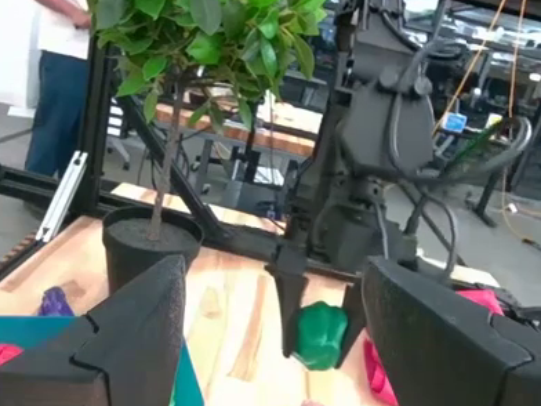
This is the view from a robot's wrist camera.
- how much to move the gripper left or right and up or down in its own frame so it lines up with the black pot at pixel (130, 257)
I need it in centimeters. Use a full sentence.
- The sideways and vertical offset from the gripper's axis to the black pot at pixel (130, 257) is 13.2 centimetres to the left and 17.6 centimetres down.
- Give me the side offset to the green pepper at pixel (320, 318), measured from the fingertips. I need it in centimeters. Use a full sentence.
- The left/right gap between the gripper fingers and the green pepper at pixel (320, 318) measures 5.2 centimetres to the right.
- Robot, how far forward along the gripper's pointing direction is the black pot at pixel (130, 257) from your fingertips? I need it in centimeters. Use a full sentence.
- The approach-axis offset between the TCP and the black pot at pixel (130, 257) is 33.8 centimetres.
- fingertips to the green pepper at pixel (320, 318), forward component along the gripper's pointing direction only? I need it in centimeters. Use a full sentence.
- The approach depth from the fingertips to the green pepper at pixel (320, 318) is about 20.9 centimetres.
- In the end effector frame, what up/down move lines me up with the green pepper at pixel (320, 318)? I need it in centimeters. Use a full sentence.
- Seen from the wrist camera, the green pepper at pixel (320, 318) sits off the gripper axis vertically, at 16.1 centimetres down.
